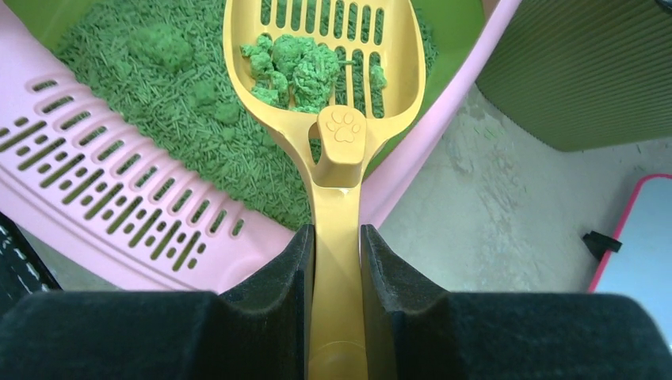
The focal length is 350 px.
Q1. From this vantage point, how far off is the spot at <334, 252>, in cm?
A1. About 13.4 cm.

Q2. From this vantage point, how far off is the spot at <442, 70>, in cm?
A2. About 31.9 cm.

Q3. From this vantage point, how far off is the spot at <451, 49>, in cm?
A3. About 32.0 cm.

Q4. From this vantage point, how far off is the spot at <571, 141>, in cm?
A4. About 38.0 cm.

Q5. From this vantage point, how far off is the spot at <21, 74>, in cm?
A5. About 18.3 cm.

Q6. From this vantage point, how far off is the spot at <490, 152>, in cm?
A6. About 38.0 cm.

